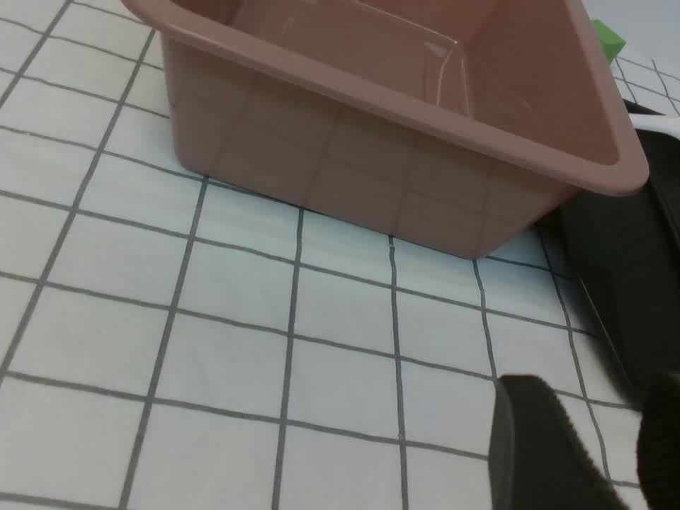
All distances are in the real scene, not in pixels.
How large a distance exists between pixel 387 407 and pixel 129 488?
100mm

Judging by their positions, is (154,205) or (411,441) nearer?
(411,441)

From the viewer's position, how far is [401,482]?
0.233 metres

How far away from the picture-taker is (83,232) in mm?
258

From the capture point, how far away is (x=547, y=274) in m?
0.346

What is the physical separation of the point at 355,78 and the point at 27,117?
0.505ft

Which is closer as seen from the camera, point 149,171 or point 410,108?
point 410,108

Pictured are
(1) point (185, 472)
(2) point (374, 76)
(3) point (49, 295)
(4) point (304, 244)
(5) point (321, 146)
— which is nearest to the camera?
(1) point (185, 472)

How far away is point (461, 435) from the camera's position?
0.256 metres

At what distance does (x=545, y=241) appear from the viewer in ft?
1.201

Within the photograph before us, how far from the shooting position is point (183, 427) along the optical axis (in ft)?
0.717

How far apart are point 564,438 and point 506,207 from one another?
0.664 ft

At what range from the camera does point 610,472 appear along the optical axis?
0.270 meters

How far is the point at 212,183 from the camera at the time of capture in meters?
0.302

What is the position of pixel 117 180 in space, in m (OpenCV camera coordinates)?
(-0.097, -0.033, 0.283)

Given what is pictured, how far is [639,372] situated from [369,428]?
0.145 m

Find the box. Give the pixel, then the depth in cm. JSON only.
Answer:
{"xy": [387, 163], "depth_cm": 27.0}

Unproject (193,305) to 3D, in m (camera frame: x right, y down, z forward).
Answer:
(-0.058, 0.020, 0.253)
